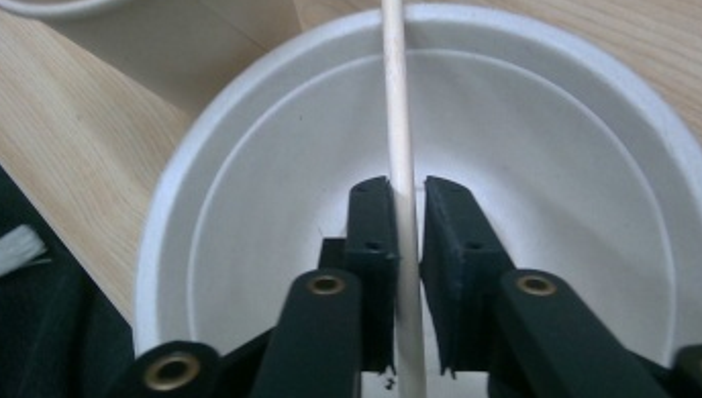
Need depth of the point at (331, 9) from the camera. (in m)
0.183 m
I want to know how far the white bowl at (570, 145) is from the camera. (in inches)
4.7 in
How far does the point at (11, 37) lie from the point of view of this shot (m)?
0.218 m
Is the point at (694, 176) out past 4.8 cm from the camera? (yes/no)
Yes
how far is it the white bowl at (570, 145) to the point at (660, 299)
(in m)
0.044 m
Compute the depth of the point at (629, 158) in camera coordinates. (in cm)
10.4 cm
